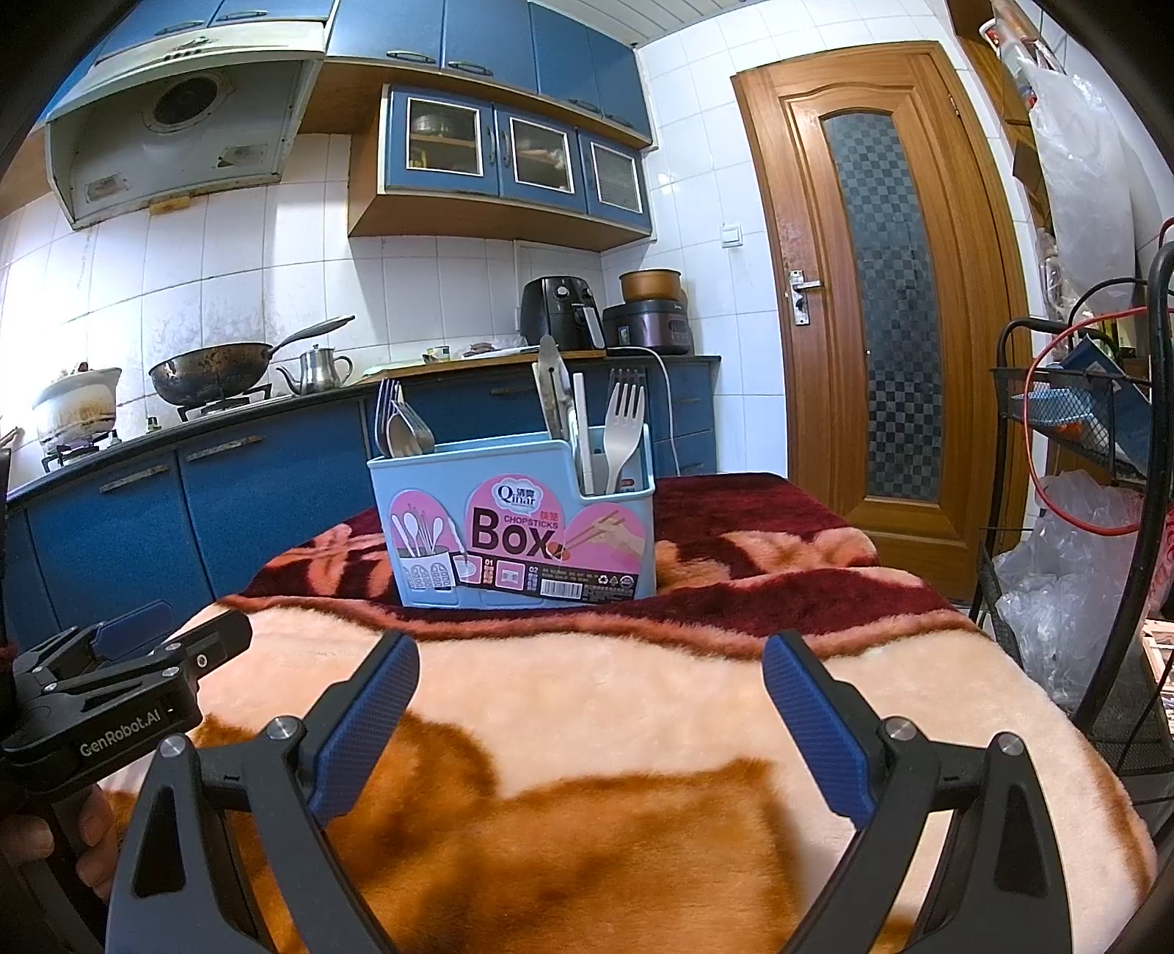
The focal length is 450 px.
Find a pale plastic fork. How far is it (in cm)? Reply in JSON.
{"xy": [625, 409], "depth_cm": 31.0}
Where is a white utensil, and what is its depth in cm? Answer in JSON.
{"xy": [580, 389], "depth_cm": 31.3}
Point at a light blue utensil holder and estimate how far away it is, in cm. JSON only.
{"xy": [450, 475], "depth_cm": 27.0}
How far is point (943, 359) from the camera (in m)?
0.96
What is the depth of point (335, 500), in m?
0.75
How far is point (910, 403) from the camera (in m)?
1.07
